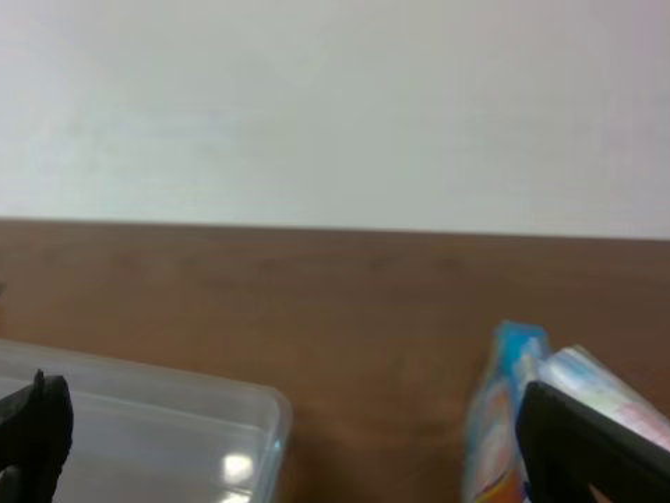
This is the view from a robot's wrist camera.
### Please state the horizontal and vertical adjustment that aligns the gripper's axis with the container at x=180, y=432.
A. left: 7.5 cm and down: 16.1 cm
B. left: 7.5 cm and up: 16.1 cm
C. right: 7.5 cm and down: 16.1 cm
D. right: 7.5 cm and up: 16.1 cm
A.

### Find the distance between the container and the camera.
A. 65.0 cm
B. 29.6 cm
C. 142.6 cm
B.

